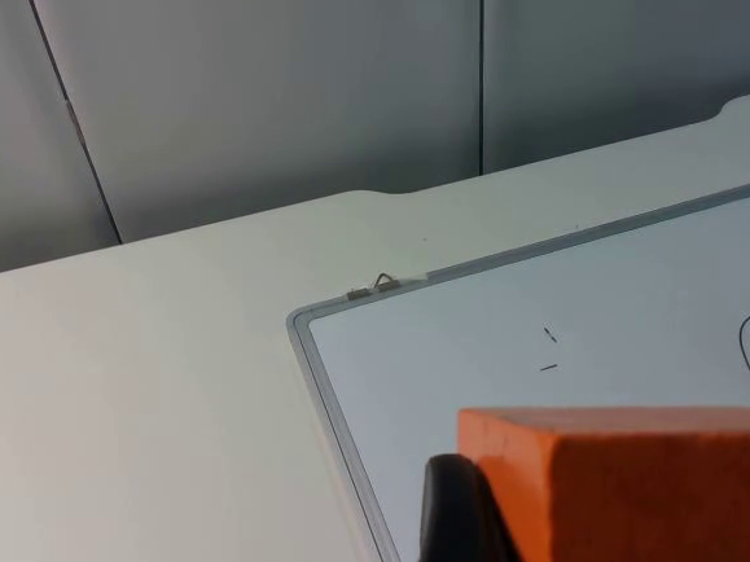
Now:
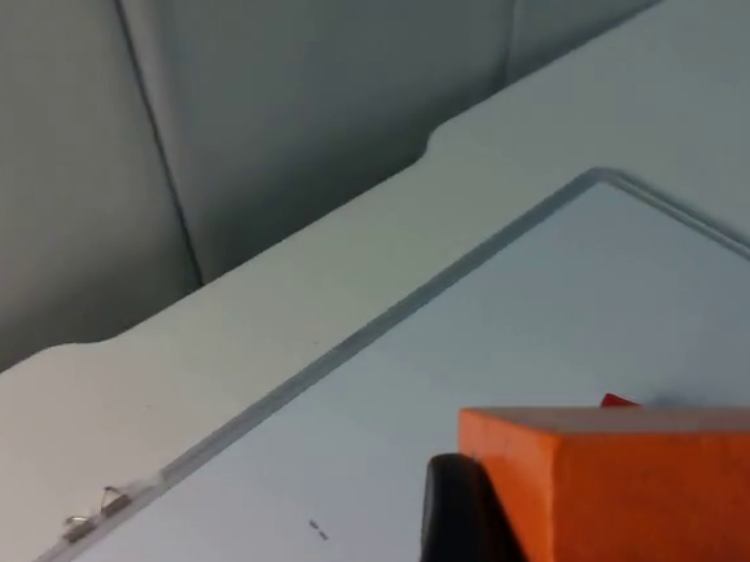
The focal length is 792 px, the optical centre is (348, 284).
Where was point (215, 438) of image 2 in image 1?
[475, 263]
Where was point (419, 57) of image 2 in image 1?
[730, 31]
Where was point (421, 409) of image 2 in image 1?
[663, 279]
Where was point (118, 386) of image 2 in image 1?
[404, 222]
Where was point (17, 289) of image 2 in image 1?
[346, 142]
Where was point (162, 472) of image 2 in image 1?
[427, 274]
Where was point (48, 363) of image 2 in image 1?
[354, 199]
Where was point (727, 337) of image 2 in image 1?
out of view
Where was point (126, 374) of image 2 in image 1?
[412, 216]
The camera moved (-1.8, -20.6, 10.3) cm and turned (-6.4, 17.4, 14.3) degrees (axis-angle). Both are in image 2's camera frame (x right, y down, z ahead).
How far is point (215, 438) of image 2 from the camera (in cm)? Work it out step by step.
Same point in image 1: (475, 263)
Lens distortion: small
With the camera's turn undone = (475, 263) rotated by (6.4, -17.4, -14.3) degrees = (214, 173)
Shift in y = 173 - 438 = -265 px
Pixels from centre = 173 - 284 = -111 px
Depth = (focal length * move down - pixels from centre * move ahead) / shift = (792 * (-20.6) - (-111) * 10.3) / (-265) = (-16315.2 - (-1143.3)) / (-265) = -15171.9 / (-265) = 57.3 cm
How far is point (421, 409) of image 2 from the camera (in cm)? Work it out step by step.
Same point in image 1: (663, 279)
Lens distortion: small
With the camera's turn undone = (663, 279) rotated by (6.4, -17.4, -14.3) degrees = (391, 149)
Shift in y = 149 - 409 = -260 px
Pixels from centre = 149 - 284 = -135 px
Depth = (focal length * move down - pixels from centre * move ahead) / shift = (792 * (-20.6) - (-135) * 10.3) / (-260) = (-16315.2 - (-1390.5)) / (-260) = -14924.7 / (-260) = 57.4 cm
